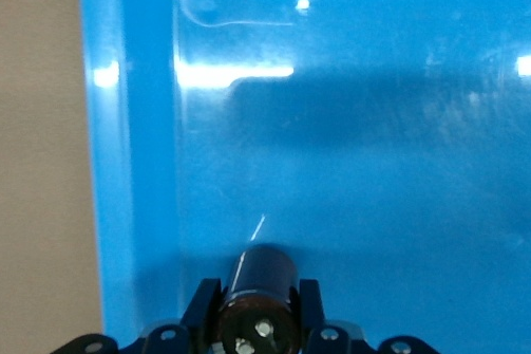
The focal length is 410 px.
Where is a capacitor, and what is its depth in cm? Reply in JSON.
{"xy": [255, 333], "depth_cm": 13.3}
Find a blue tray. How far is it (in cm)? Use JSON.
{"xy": [373, 90], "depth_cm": 16.6}
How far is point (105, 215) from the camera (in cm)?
15.1
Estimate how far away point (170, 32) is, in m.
0.163
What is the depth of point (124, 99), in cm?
14.5
